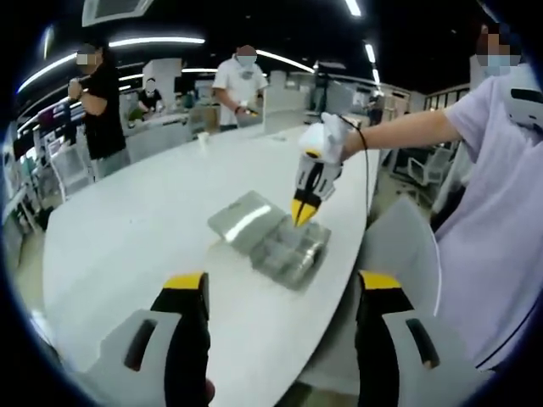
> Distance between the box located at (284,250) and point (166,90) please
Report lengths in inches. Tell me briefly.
The estimated distance from point (166,90) to the box located at (284,250) is 238.9 inches.
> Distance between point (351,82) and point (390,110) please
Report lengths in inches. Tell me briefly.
The estimated distance from point (390,110) to point (351,82) is 57.1 inches.
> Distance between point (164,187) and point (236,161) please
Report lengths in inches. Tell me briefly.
The estimated distance from point (236,161) to point (164,187) is 14.6 inches.
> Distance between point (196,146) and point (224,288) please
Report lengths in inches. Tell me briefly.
The estimated distance from point (224,288) to point (196,146) is 40.2 inches.
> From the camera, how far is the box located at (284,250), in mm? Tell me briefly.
The box located at (284,250) has a depth from the camera of 355 millimetres.
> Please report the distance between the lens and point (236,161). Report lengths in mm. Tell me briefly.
From the lens, point (236,161) is about 852 millimetres away.
